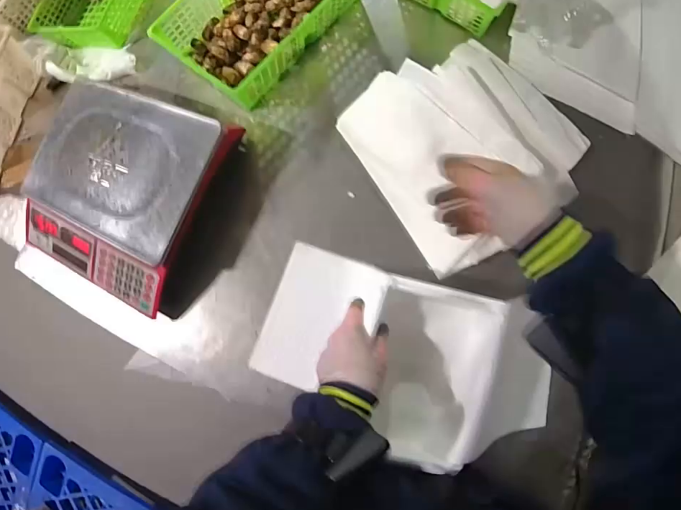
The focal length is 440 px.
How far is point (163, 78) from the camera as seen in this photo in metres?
0.69

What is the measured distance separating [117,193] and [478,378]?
552 millimetres

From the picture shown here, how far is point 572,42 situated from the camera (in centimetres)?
64.5

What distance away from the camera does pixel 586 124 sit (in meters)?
0.66

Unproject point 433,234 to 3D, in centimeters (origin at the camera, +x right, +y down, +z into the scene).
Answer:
(13.6, -2.7, 63.0)

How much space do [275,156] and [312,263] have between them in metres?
0.19

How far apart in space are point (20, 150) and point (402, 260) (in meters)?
0.76

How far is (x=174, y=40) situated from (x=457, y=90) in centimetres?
47.7

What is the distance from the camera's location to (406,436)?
55.2 centimetres

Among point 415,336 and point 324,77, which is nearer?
point 415,336

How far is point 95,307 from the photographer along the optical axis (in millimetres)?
655

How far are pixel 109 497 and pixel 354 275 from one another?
51.02 inches

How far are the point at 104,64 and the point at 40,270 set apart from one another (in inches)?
15.98

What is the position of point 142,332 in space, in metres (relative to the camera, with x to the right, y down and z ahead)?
(-0.309, 0.129, 0.646)

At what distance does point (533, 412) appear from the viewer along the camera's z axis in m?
0.62

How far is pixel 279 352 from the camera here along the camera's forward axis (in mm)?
616

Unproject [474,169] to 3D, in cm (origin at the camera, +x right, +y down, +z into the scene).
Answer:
(13.7, -8.2, 42.6)

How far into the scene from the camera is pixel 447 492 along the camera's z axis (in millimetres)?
459

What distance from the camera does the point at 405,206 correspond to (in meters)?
0.64
